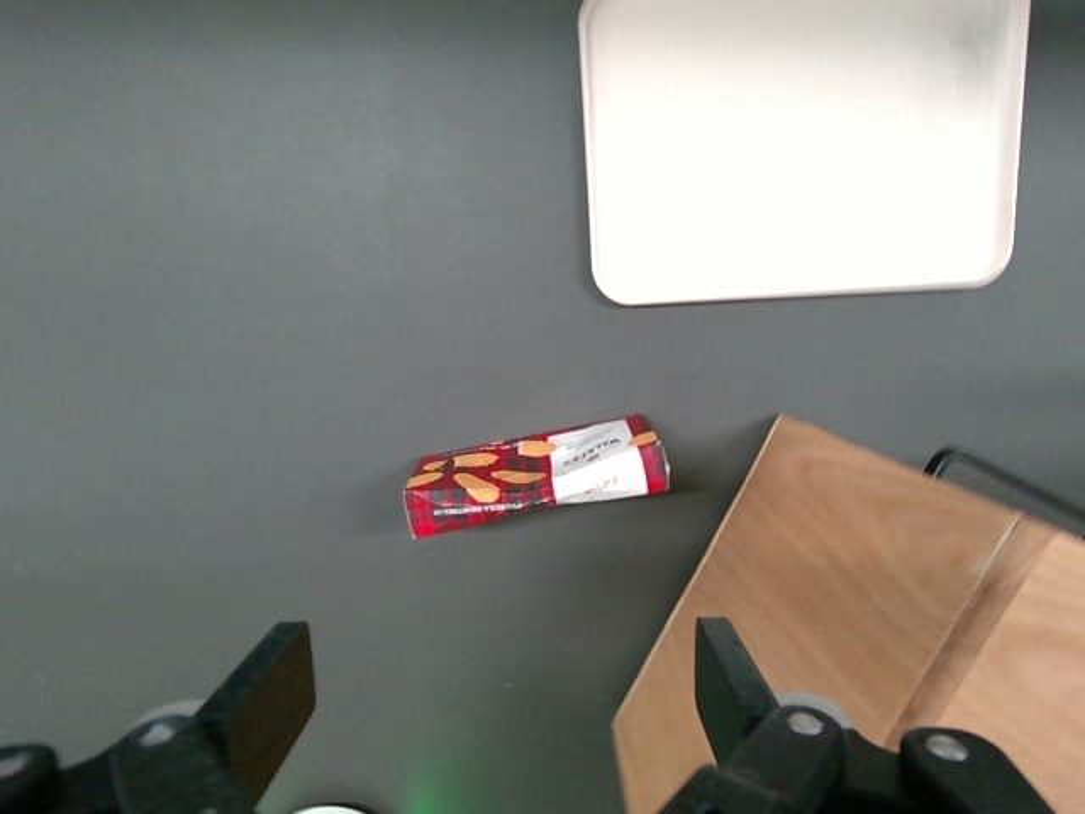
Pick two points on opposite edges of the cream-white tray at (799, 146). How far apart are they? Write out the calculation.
Real size ≈ 38.2 cm
Edge pixels: (585, 152), (1019, 152)
Size in pixels = 1019 - 585 = 434 px
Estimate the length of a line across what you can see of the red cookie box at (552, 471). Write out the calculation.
Real size ≈ 21.0 cm
Edge pixels: (403, 500), (663, 451)
Size in pixels = sqrt((663 - 403)^2 + (500 - 451)^2) = 265 px
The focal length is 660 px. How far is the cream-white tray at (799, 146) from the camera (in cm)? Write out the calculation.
Depth = focal length * real size / size in pixels = 660 * 38.2 / 434 = 58.1 cm
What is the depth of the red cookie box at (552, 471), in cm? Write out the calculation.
Depth = focal length * real size / size in pixels = 660 * 21.0 / 265 = 52.3 cm
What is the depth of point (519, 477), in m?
0.543
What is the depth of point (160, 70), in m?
0.554
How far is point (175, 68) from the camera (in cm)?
55.4
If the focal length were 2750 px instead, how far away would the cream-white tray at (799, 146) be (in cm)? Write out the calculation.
Depth = focal length * real size / size in pixels = 2750 * 38.2 / 434 = 242.1 cm
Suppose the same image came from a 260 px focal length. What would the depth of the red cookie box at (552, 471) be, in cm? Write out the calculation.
Depth = focal length * real size / size in pixels = 260 * 21.0 / 265 = 20.6 cm
